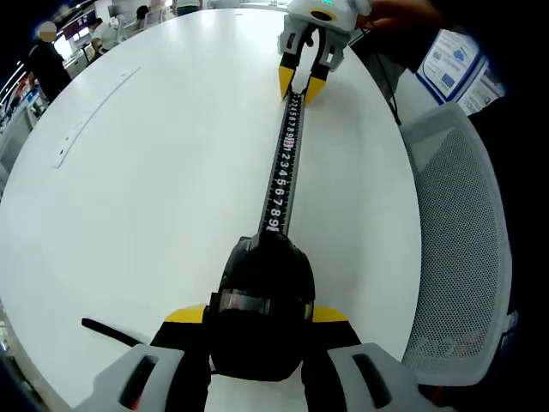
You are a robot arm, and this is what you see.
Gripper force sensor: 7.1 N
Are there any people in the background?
Yes, there are people in the background at the upper left.
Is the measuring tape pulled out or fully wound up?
The measuring tape is pulled out.
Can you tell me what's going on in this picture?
A gripper with yellow-tipped fingers holds a black object at the bottom while another gripper at the top holds the end of a dark measuring tape stretched over a white table, with people in the background.
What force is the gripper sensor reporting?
The gripper force sensor reports 7.1 N.
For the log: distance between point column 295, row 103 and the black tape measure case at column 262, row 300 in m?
0.237
